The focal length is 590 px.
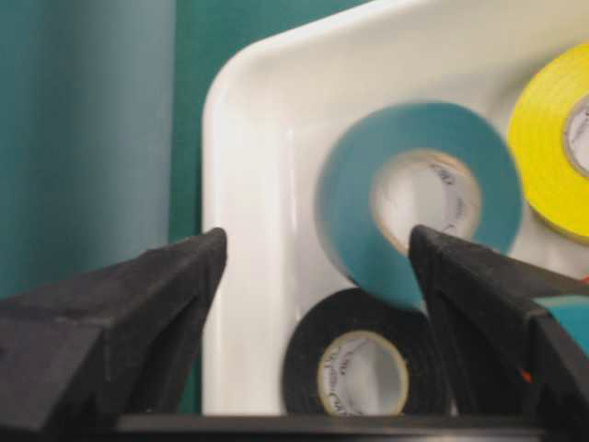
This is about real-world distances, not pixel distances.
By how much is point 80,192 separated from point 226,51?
0.331 ft

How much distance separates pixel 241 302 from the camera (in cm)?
23.7

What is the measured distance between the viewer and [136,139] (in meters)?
0.285

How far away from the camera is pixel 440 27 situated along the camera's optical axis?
218 mm

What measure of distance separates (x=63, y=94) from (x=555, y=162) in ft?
0.765

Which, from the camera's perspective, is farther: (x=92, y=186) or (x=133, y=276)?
(x=92, y=186)

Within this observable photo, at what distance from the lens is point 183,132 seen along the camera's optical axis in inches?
11.58

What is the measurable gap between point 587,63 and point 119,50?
211 millimetres

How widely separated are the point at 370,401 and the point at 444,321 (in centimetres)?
9.9

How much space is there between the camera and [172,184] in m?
0.293

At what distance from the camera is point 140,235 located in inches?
10.84

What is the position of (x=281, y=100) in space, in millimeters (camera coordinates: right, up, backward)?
(-2, 51, -258)

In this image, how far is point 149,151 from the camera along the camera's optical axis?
284mm

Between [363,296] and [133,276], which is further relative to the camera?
[363,296]

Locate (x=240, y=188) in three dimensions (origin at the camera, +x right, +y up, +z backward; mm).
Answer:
(-19, 12, -246)

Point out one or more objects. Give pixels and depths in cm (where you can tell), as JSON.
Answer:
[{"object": "black roll", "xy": [363, 364], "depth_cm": 22.6}, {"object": "teal roll", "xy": [414, 197]}]

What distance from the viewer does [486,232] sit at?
177 millimetres

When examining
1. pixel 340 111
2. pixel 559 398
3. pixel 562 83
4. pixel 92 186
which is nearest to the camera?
pixel 559 398
